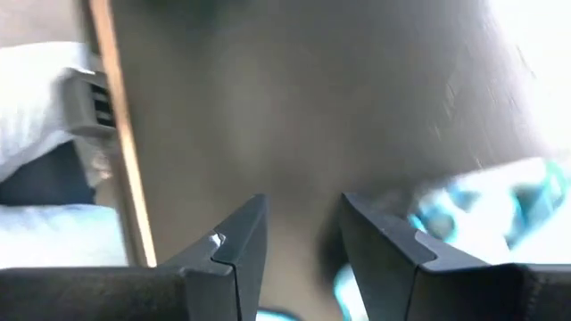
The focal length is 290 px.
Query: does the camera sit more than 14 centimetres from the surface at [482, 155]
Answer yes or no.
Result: Yes
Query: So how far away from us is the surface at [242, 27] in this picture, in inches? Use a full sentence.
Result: The z-distance from the camera to the surface at [242, 27] is 12.4 inches.
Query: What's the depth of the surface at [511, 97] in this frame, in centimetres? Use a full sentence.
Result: The surface at [511, 97] appears at a camera distance of 32.5 centimetres.
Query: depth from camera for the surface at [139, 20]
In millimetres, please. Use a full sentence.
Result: From the lens, the surface at [139, 20] is about 310 millimetres away.
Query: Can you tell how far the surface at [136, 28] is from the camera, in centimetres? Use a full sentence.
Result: Looking through the camera, the surface at [136, 28] is about 31.0 centimetres away.
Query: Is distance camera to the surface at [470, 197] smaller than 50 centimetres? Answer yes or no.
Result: Yes
